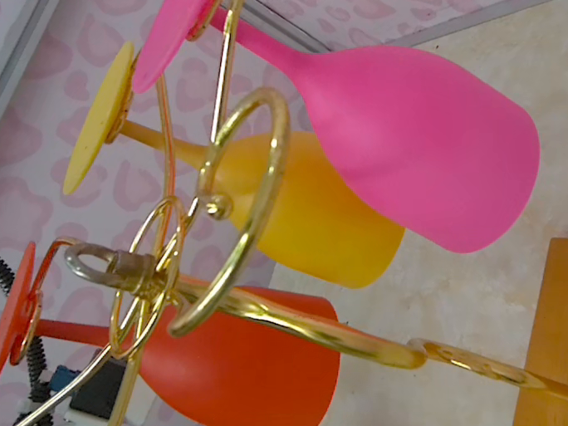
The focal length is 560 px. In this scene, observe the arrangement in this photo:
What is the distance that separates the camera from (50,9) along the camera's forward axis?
77.7 cm

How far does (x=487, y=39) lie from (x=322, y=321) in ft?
1.583

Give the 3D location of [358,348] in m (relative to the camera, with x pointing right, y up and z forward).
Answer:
(0.033, -0.053, 0.236)

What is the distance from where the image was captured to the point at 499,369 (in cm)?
32.1

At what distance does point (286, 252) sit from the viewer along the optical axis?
326 millimetres

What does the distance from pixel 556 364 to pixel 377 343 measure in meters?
0.219

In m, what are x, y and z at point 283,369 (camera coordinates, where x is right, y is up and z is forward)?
(0.004, -0.083, 0.334)

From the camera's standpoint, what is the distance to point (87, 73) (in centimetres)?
82.6

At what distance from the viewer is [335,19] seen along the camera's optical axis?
0.835m

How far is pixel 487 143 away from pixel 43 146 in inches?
27.19

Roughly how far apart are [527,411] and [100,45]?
27.61 inches

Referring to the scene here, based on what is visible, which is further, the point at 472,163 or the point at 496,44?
the point at 496,44

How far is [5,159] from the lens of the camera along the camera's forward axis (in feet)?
2.603

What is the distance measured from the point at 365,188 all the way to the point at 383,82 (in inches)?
1.84

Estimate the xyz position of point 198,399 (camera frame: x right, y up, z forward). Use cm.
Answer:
(-4.1, -9.5, 33.4)

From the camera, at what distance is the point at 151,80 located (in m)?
0.205

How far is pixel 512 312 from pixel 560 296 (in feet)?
0.212

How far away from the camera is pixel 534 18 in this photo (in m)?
0.541

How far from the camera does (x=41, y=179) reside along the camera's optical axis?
812mm
